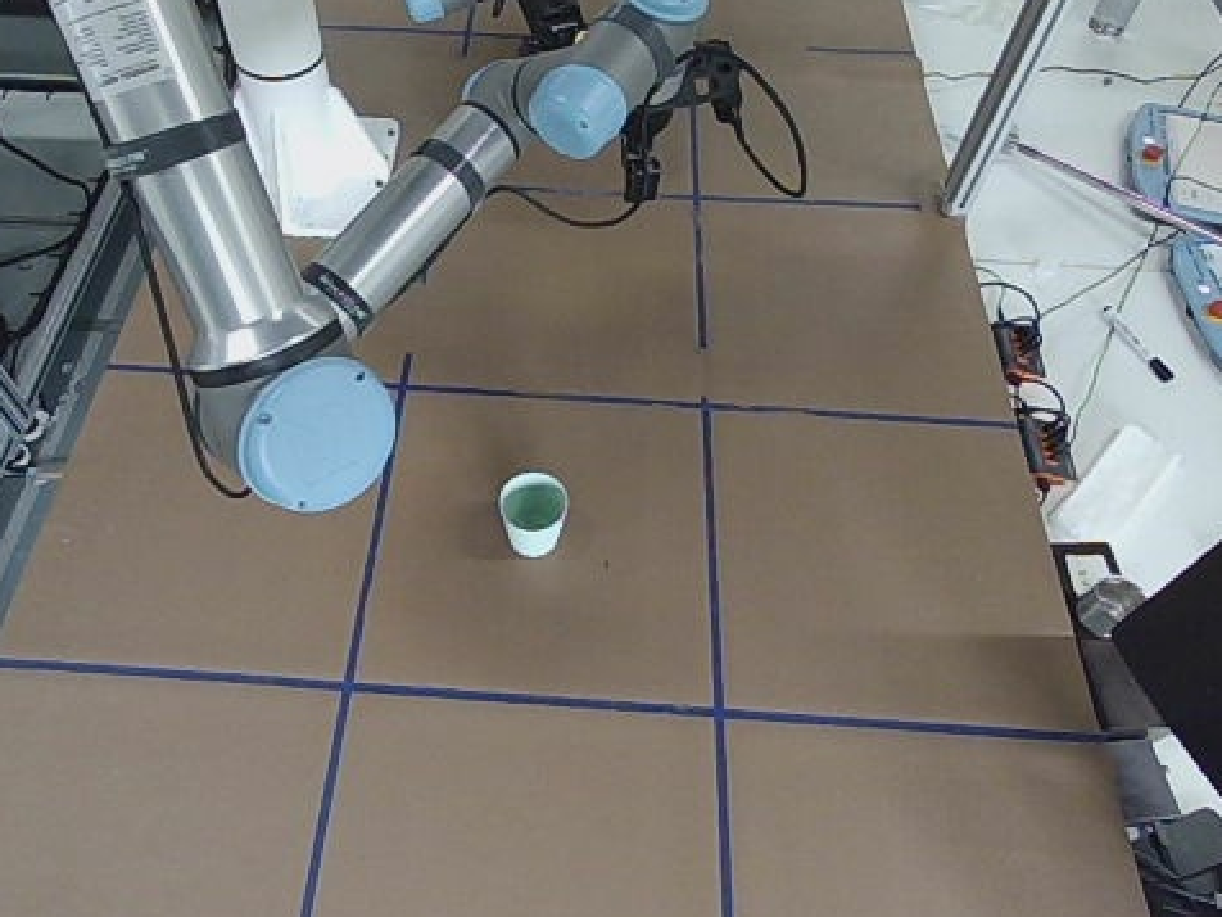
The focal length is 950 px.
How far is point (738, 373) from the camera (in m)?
1.27
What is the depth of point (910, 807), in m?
0.95
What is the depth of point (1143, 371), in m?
1.40
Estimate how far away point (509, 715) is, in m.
1.00
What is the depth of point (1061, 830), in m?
0.94
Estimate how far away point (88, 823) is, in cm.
94.4
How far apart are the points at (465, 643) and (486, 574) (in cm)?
8.6
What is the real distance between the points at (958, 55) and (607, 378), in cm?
115.3
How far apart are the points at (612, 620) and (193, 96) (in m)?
0.70
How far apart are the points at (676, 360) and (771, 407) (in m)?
0.14
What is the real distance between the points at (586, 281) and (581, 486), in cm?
34.6
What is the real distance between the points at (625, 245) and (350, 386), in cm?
80.9
